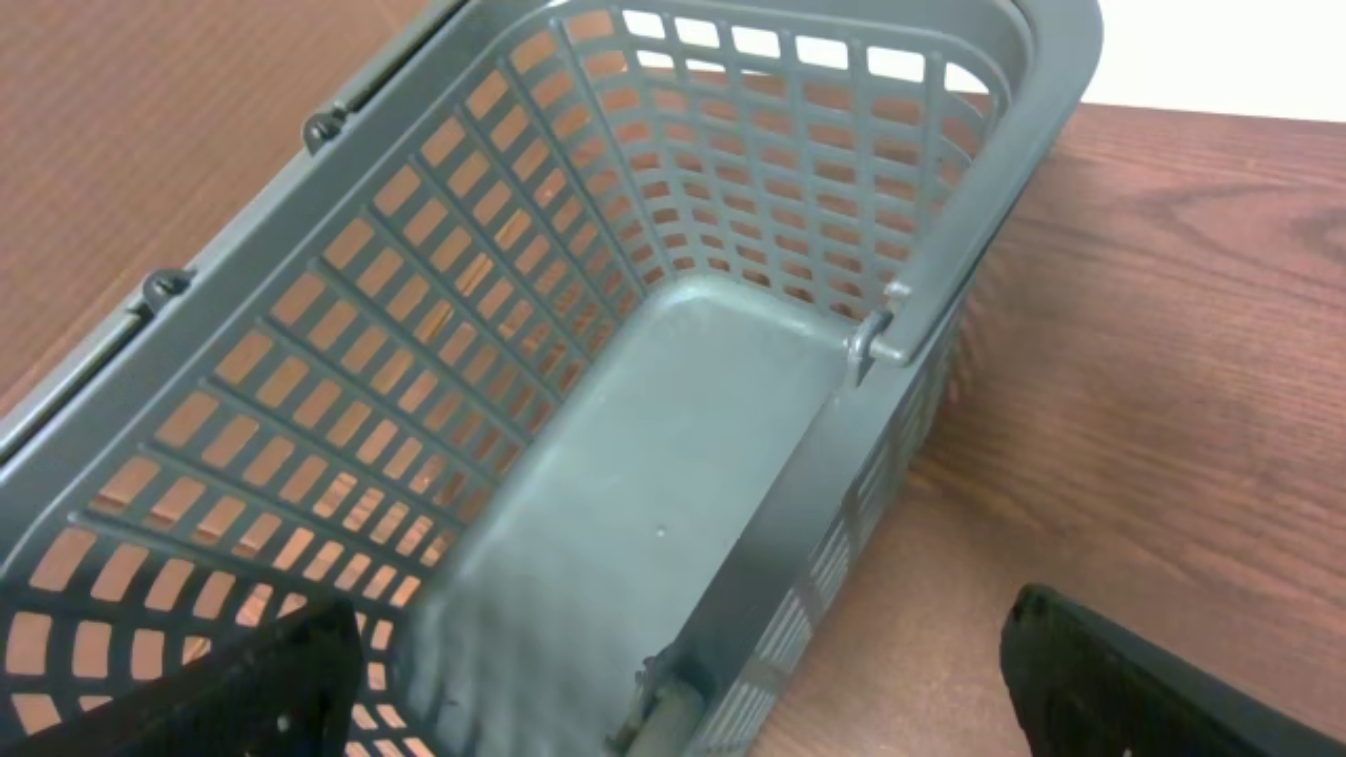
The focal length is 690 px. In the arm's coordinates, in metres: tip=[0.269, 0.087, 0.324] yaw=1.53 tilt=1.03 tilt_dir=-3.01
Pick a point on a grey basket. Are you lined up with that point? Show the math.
Grey basket: pixel (516, 398)
Spot straight below the gripper: (755, 685)
Gap right in the picture: about -0.189 m
Gap up in the picture: about 0.211 m
Picture right, in the arm's axes = (cos(yaw), sin(yaw)) = (cos(1.53), sin(1.53)) = (0.041, 0.999)
Picture up, in the arm's axes = (-sin(yaw), cos(yaw)) = (-0.999, 0.041)
Move = gap right * picture right + gap up * picture up = -0.189 * (0.041, 0.999) + 0.211 * (-0.999, 0.041) = (-0.219, -0.180) m
Goal = tip + move = (0.269, 0.087) + (-0.219, -0.180) = (0.050, -0.093) m
Distance to move = sqrt((-0.219)^2 + (-0.180)^2) = 0.283 m
Lined up (within 0.02 m)? 0.283 >= 0.02, so no
